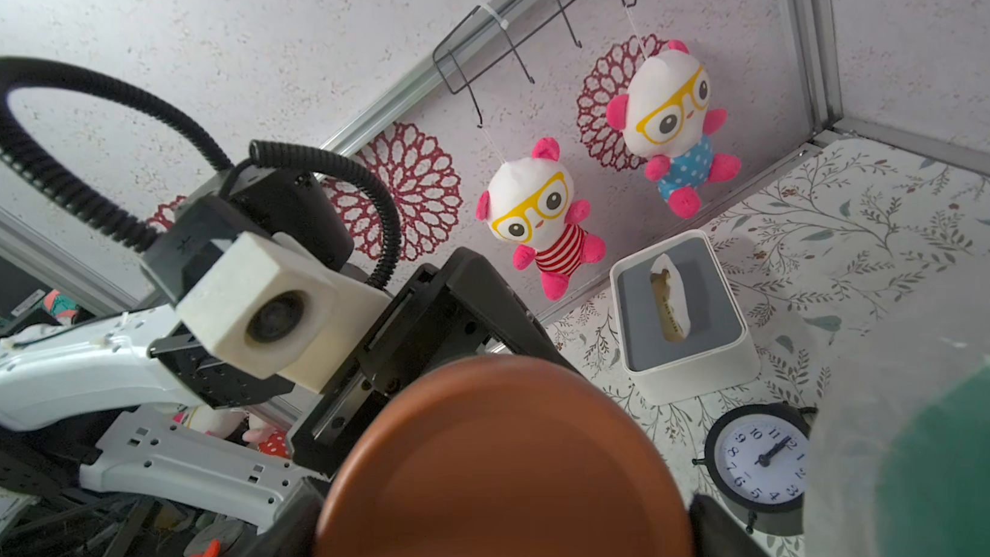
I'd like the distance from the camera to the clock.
33cm.

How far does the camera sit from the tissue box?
45cm.

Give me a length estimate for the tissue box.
19cm.

